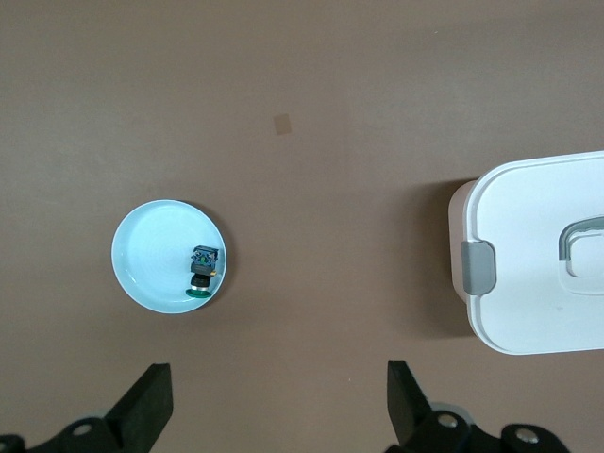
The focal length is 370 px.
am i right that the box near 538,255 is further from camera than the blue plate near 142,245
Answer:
no
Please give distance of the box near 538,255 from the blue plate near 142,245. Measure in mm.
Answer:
564 mm
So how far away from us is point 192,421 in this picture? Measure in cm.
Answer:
63.5 cm
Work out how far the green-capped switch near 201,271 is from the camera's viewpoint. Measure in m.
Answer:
0.567 m
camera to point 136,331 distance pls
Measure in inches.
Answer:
24.2 in
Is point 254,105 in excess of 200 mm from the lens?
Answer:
yes
